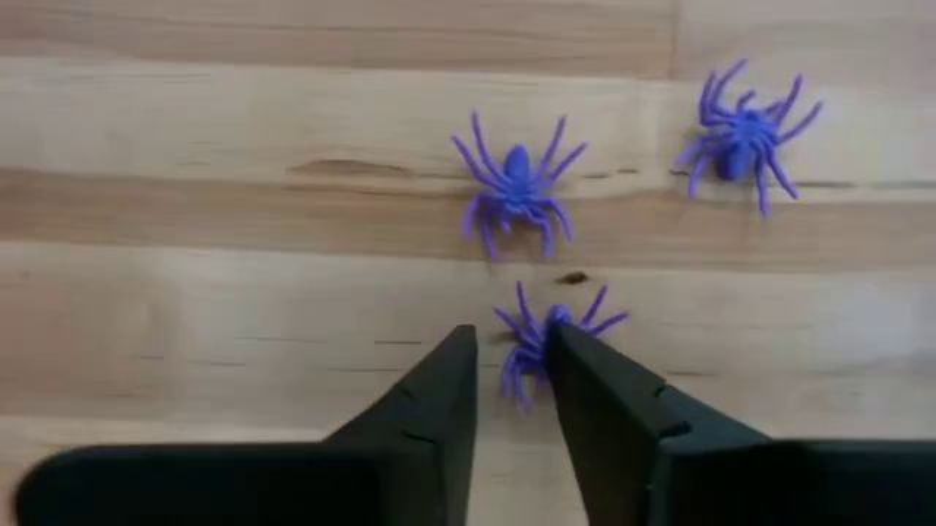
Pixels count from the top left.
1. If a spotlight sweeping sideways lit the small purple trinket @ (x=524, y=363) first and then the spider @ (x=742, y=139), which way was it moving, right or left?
right
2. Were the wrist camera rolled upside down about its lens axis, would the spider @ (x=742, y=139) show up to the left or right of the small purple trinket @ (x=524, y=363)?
left
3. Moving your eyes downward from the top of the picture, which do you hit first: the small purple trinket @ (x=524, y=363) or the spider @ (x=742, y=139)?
the spider
